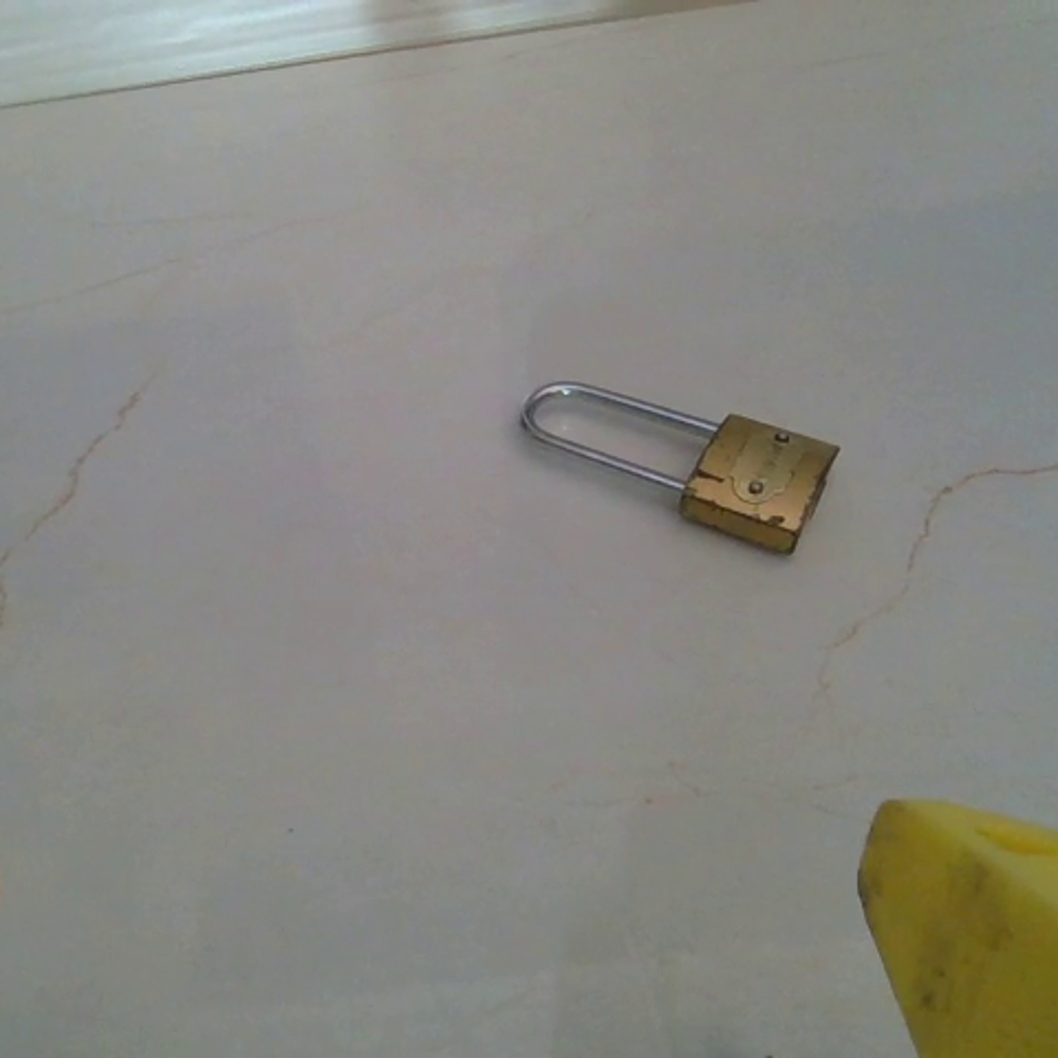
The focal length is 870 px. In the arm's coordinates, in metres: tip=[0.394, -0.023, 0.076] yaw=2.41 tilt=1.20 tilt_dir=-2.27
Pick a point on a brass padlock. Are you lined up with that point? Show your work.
Brass padlock: at (761, 481)
Going straight down, the gripper lands at: (458, 1006)
Offset right in the picture ≈ 0.071 m
Offset up in the picture ≈ 0.097 m
Picture right, in the arm's axes = (cos(yaw), sin(yaw)) = (cos(2.41), sin(2.41)) = (-0.744, 0.668)
Picture up, in the arm's axes = (-sin(yaw), cos(yaw)) = (-0.668, -0.744)
Move = offset right * picture right + offset up * picture up = 0.071 * (-0.744, 0.668) + 0.097 * (-0.668, -0.744) = (-0.118, -0.025) m
Target = tip + move = (0.394, -0.023) + (-0.118, -0.025) = (0.276, -0.048) m
Distance to move = sqrt((-0.118)^2 + (-0.025)^2) = 0.121 m
Lined up (within 0.02 m)? 0.121 >= 0.02, so no
